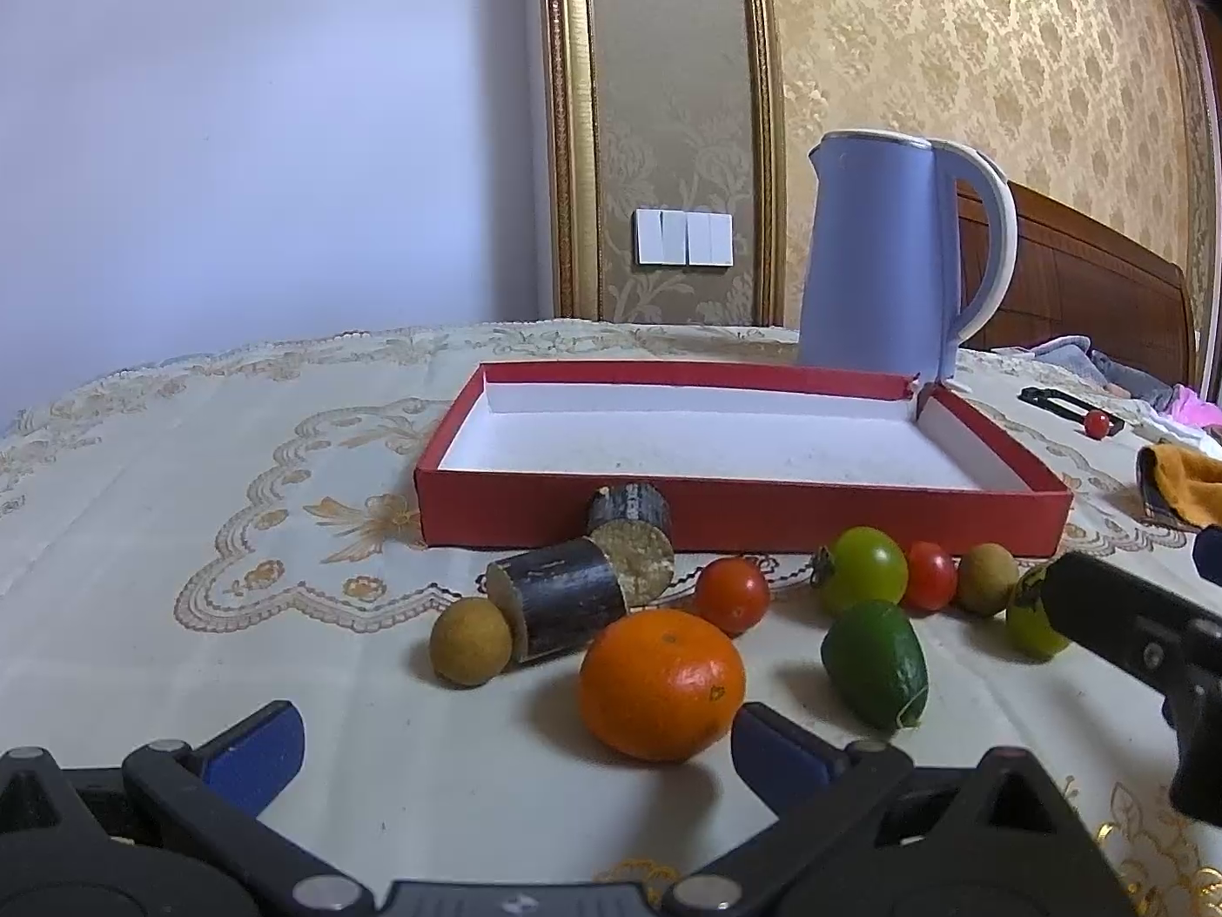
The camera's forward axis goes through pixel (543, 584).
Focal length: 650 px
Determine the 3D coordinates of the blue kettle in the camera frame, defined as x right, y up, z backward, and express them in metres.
0.300, 0.236, -0.426

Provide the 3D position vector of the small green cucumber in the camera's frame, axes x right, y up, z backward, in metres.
0.102, -0.033, -0.166

